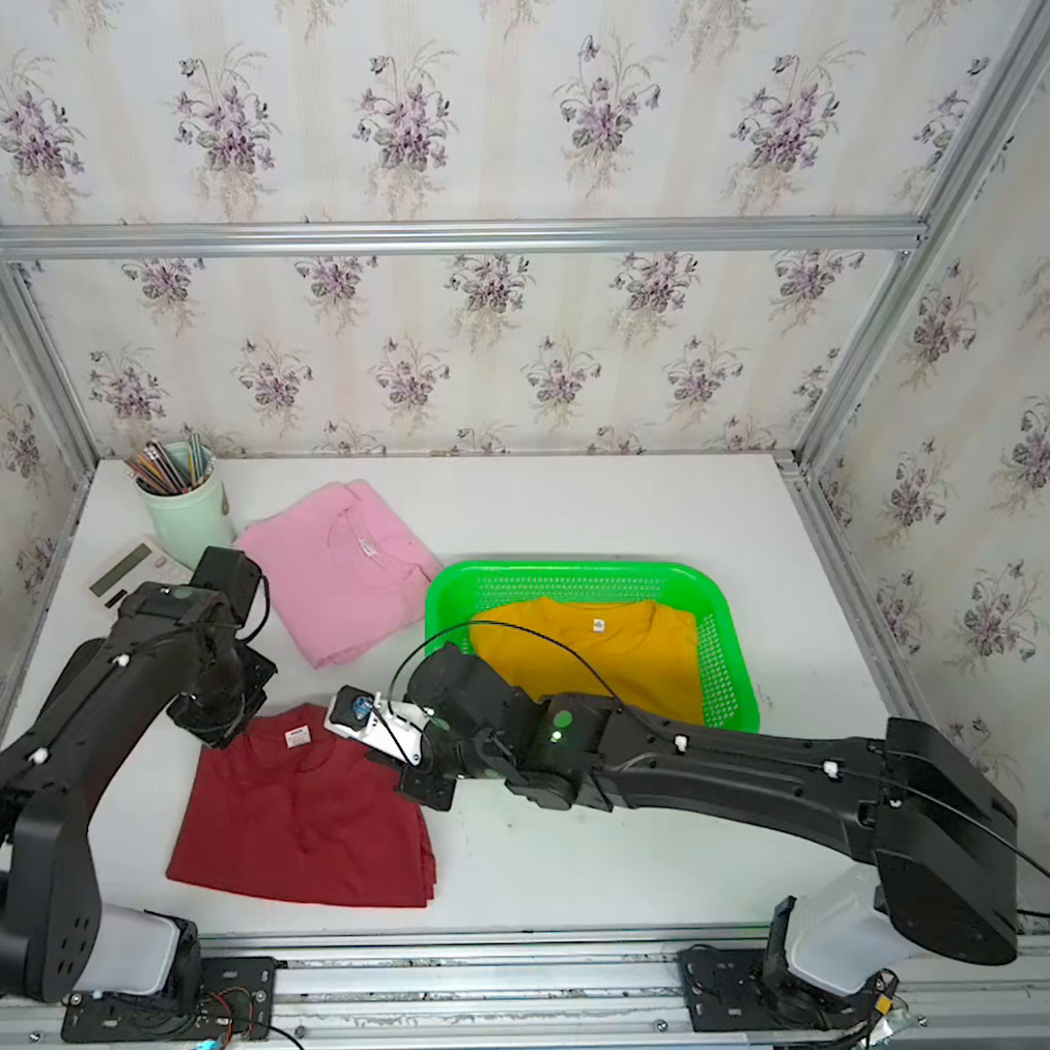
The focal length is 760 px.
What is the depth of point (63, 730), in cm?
48.2
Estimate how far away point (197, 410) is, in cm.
120.9
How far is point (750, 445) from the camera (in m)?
1.272
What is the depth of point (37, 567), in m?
1.128
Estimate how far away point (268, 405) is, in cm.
120.2
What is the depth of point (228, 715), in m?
0.752
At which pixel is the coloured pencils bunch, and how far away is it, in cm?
(157, 471), 102.5 cm
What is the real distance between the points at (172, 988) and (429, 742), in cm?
30.3
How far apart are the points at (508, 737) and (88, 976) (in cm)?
33.8
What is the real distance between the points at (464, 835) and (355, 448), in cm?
64.8
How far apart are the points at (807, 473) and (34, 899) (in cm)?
124.8
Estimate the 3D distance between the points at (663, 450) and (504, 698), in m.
0.787
